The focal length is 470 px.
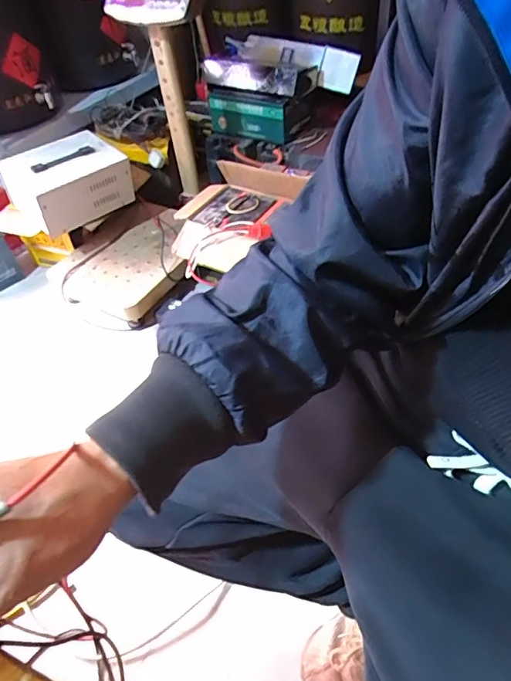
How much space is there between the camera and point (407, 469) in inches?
14.73

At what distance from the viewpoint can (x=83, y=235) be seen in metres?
1.245

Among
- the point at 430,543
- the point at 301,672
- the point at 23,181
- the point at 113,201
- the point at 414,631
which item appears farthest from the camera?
the point at 113,201

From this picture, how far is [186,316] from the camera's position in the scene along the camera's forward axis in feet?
1.022

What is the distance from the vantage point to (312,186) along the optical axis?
14.20 inches

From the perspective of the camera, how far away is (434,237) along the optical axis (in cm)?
28.4

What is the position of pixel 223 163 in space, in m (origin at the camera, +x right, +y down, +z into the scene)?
(-0.080, -0.445, 1.188)

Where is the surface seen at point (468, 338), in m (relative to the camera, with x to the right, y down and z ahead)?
(0.152, -0.001, 0.338)

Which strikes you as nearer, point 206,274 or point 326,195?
point 326,195

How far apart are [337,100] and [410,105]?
4.282 ft

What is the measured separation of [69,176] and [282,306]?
100.8cm

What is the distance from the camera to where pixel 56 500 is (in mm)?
235

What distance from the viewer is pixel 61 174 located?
3.719ft

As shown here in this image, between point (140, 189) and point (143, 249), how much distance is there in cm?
20.5

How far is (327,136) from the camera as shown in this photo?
54.84 inches

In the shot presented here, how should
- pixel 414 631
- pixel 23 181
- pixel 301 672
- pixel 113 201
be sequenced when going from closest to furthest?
pixel 414 631 → pixel 301 672 → pixel 23 181 → pixel 113 201

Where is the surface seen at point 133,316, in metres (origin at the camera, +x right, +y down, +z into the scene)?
(-0.296, -0.057, 1.154)

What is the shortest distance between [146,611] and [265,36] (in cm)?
148.5

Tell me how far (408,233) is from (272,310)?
101mm

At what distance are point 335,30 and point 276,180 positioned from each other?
1.665 ft

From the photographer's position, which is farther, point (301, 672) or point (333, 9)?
point (333, 9)

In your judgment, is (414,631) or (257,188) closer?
(414,631)

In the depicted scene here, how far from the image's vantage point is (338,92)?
1372mm
